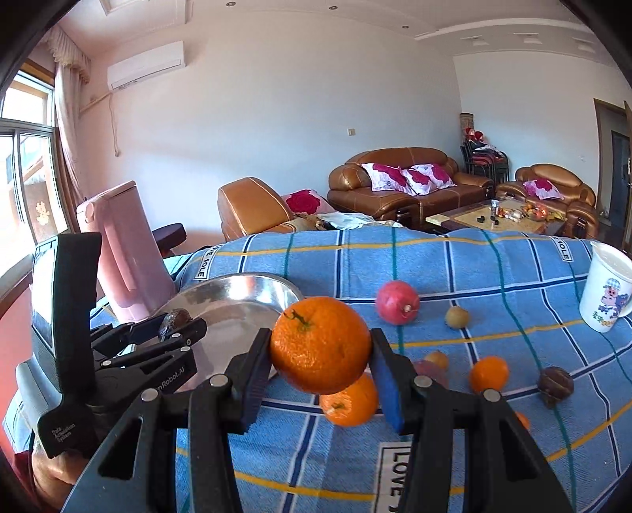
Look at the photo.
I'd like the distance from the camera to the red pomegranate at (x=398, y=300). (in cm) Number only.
24.7
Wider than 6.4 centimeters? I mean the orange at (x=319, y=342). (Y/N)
N.
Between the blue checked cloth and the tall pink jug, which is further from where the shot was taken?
tall pink jug
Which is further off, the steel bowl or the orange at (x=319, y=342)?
steel bowl
